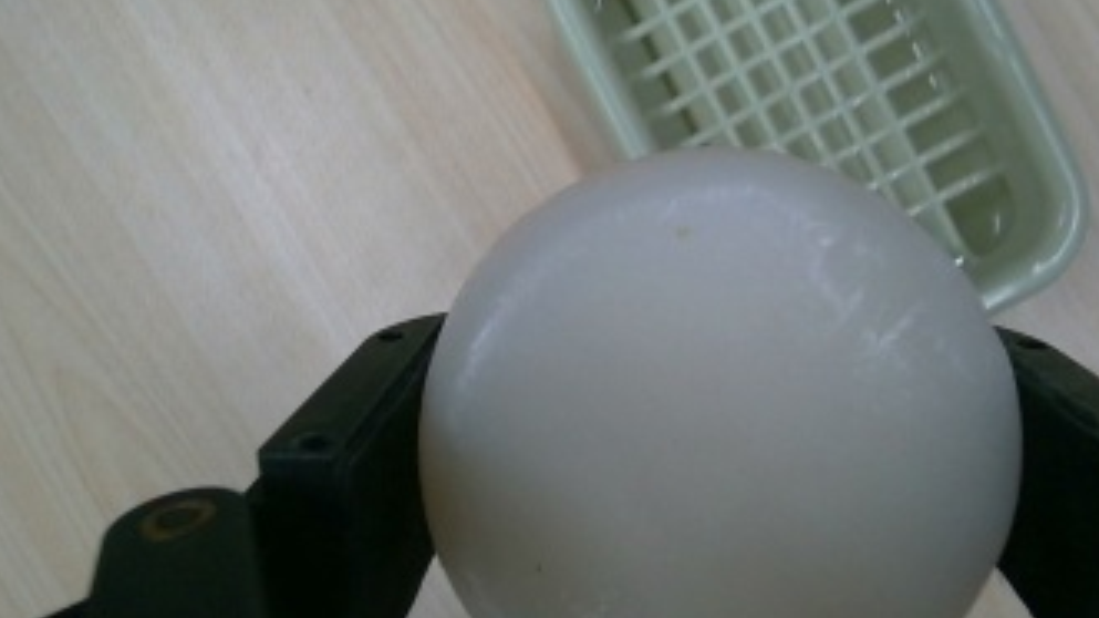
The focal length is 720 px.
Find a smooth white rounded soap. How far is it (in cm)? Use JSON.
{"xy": [722, 403], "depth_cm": 7.0}
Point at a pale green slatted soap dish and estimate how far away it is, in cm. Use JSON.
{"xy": [791, 31], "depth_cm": 17.0}
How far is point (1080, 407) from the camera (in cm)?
7.4
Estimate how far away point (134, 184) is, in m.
0.192
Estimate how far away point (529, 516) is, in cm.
7.5
